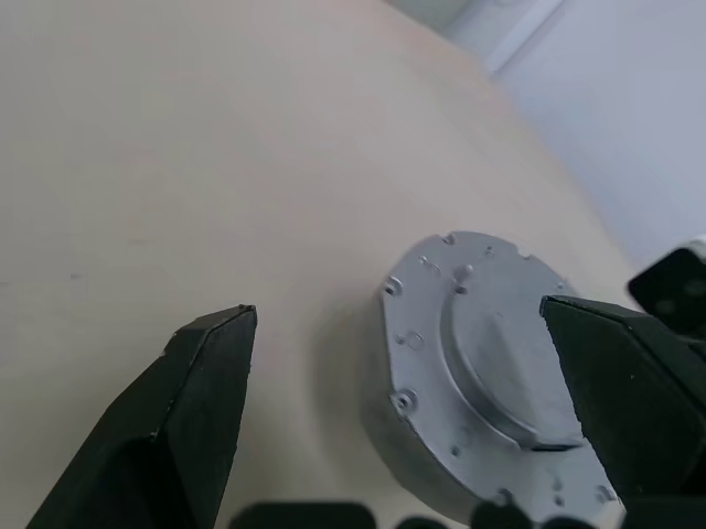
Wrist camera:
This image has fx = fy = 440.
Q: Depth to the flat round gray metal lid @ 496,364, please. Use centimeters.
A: Close to 11.0 cm.
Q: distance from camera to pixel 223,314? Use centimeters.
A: That's 9.4 cm.
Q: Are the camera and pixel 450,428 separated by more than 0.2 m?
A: No
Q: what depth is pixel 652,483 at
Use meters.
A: Looks like 0.066 m.
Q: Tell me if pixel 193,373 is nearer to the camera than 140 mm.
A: Yes
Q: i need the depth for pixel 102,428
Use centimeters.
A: 6.0 cm, roughly.
